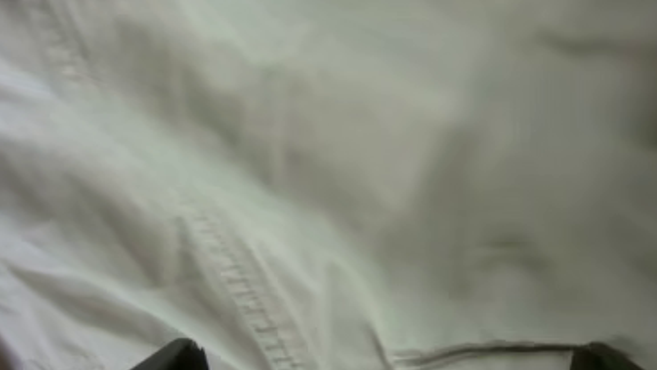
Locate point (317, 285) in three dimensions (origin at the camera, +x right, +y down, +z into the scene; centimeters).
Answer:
(-0.4, 3.9, 23.1)

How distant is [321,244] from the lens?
22.1 centimetres

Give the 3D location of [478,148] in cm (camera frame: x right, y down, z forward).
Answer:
(4.6, -1.1, 17.3)

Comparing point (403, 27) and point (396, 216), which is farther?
point (396, 216)

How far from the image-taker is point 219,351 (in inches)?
10.72

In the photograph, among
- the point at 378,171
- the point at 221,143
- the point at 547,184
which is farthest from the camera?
the point at 221,143

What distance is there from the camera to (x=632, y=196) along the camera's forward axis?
0.15 m

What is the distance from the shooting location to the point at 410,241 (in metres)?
0.20

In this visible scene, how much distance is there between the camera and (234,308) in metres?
0.26

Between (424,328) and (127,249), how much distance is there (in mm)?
141

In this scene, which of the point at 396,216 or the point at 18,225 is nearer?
the point at 396,216

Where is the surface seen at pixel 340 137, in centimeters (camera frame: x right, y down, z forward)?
(0.5, -1.6, 19.7)

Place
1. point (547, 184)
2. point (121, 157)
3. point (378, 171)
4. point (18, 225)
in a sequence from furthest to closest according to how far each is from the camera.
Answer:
point (18, 225) > point (121, 157) > point (378, 171) > point (547, 184)

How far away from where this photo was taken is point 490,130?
6.66 inches

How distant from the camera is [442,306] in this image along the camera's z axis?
0.669 ft

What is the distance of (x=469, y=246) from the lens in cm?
18.9

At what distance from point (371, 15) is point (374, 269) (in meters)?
0.09

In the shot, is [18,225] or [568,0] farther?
[18,225]

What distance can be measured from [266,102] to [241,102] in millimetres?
11

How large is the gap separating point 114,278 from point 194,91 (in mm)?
110

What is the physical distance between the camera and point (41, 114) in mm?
267

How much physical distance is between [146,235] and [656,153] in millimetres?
207

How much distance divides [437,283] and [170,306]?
13.4 cm
